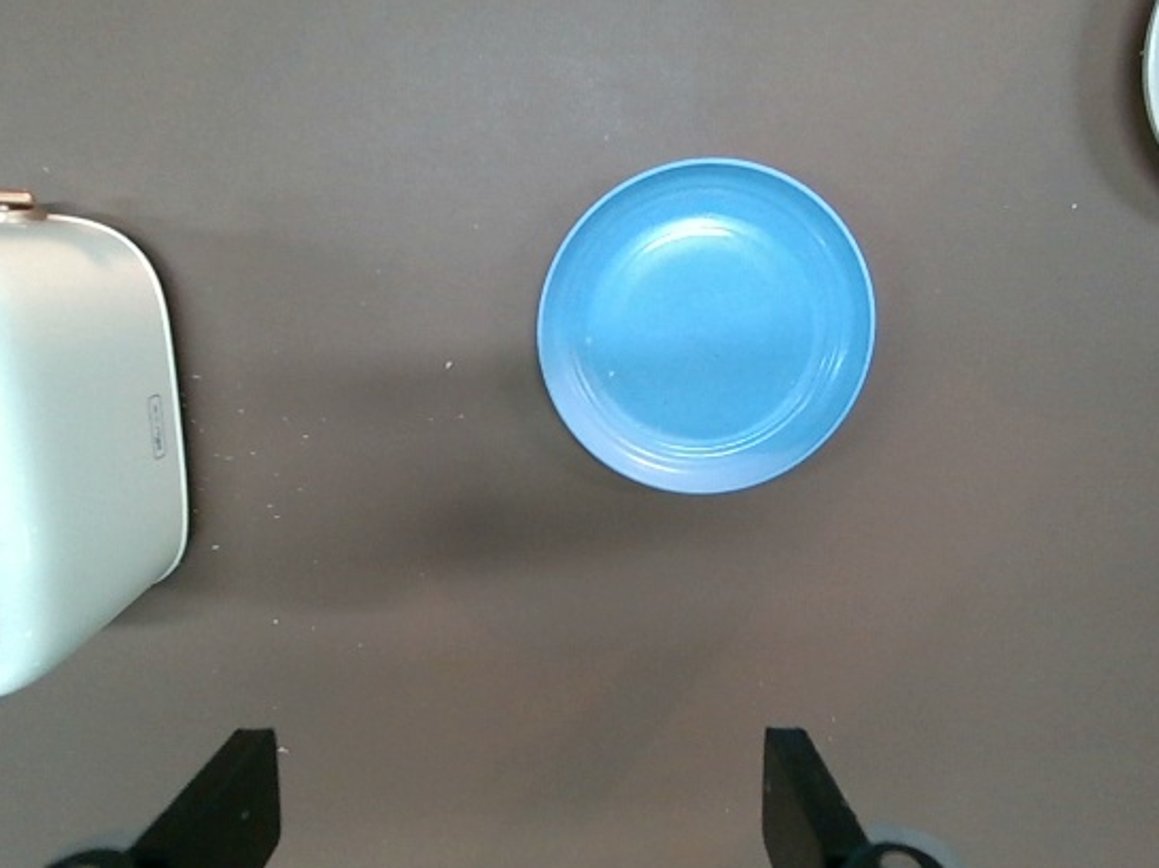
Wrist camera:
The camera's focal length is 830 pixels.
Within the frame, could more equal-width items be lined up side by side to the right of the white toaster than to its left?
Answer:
yes
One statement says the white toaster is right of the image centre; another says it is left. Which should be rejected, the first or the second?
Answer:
the first
